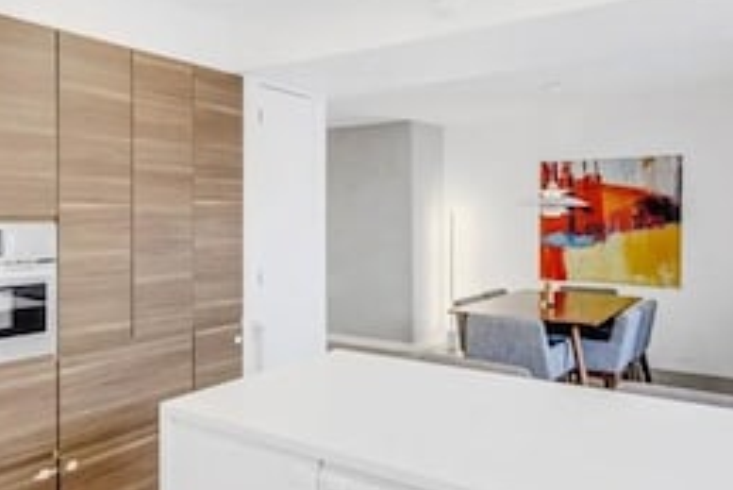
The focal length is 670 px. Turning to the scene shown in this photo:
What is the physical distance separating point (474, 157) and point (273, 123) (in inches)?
149

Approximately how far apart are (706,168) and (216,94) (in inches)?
180

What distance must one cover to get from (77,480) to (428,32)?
2.52m

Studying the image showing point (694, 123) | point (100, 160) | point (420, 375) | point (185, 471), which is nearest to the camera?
point (185, 471)

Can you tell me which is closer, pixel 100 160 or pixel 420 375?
pixel 420 375

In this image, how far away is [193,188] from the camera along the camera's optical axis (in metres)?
3.34

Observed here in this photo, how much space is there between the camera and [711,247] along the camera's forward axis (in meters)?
6.35

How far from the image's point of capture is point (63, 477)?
8.69ft

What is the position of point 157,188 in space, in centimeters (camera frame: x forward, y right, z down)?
(311, -104, -28)

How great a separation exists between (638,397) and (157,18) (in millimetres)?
2613

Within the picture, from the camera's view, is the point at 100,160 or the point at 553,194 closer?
the point at 100,160

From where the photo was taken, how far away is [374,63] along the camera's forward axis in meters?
3.61

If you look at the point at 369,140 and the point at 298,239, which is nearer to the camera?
the point at 298,239

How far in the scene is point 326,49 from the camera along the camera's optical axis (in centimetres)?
336

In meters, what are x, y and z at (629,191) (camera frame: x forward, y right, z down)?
(6.59, 2.26, -0.51)

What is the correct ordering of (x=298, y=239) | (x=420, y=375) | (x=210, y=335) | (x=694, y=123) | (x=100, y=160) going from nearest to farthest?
(x=420, y=375), (x=100, y=160), (x=210, y=335), (x=298, y=239), (x=694, y=123)

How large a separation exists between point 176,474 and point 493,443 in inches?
31.7

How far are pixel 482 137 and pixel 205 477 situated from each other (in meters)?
6.16

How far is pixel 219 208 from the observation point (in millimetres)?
3530

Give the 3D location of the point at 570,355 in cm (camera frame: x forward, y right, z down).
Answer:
(497, 131, 74)

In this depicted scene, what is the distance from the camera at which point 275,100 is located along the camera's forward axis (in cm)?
401

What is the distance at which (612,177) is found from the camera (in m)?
6.65

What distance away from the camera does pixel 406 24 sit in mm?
3186
